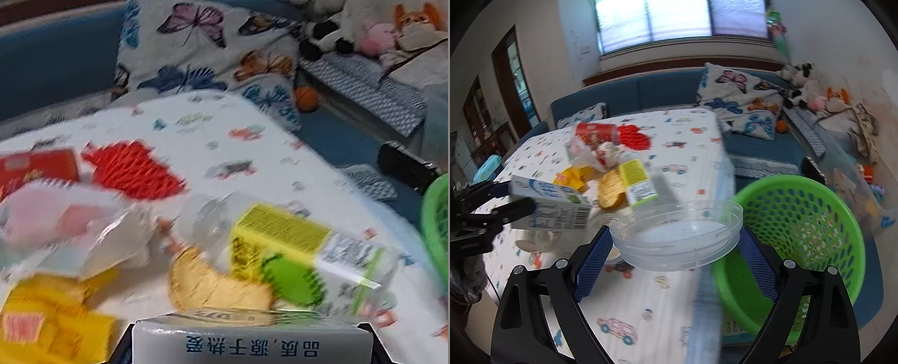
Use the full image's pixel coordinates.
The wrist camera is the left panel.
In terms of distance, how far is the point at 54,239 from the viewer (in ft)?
0.81

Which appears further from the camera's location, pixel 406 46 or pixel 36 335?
pixel 406 46

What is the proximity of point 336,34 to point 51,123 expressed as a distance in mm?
976

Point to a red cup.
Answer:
(19, 177)

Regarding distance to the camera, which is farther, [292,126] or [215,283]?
[292,126]

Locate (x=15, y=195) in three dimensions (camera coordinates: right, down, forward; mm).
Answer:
(-148, 6, 251)

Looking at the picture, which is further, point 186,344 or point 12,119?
point 12,119

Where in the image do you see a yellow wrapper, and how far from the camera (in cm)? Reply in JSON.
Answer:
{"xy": [47, 334], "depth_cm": 22.2}

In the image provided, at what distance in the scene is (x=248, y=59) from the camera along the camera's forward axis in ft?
3.97

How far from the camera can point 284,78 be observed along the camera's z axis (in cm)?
125.7

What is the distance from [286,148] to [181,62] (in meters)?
0.78

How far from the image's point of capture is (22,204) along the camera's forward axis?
0.814 feet

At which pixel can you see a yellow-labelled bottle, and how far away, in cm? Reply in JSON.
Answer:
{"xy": [293, 248], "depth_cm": 25.0}

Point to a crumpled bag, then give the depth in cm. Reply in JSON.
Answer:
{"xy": [63, 229], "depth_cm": 24.3}

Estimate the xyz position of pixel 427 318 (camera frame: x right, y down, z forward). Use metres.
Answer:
(0.154, 0.100, 0.255)

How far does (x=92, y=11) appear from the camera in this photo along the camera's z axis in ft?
3.85

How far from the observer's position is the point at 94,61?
1.16m

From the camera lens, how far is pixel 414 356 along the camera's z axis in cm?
23.0

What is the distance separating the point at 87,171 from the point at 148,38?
2.865 feet

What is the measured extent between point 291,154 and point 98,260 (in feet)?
0.92

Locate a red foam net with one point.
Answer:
(134,174)

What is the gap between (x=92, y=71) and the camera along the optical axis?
1.17 metres
